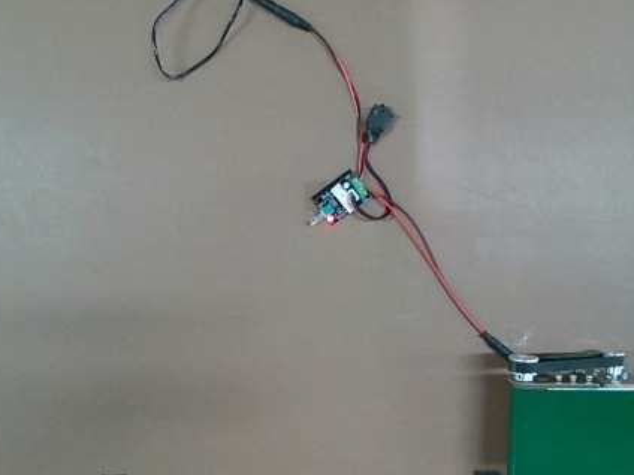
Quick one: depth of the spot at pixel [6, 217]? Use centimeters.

About 59.4 centimeters.

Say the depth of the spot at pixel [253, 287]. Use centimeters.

About 59.1 centimeters.

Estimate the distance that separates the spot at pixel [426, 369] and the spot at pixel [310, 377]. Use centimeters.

About 12.1 centimeters.

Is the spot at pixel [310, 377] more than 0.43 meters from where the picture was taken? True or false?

True.

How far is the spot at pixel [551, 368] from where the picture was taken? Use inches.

About 20.7 inches.

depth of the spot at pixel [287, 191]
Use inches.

About 23.2 inches.

